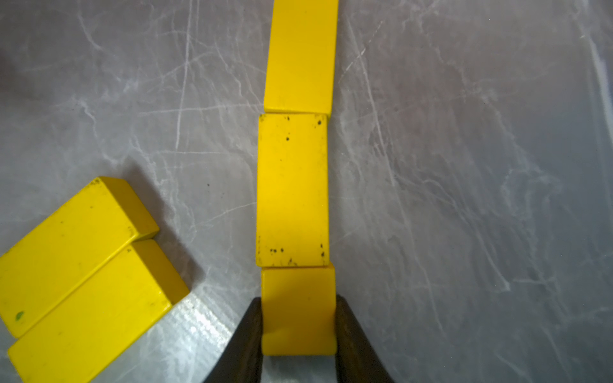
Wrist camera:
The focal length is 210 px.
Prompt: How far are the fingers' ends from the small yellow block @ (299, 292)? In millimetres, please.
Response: Approx. 13 mm.

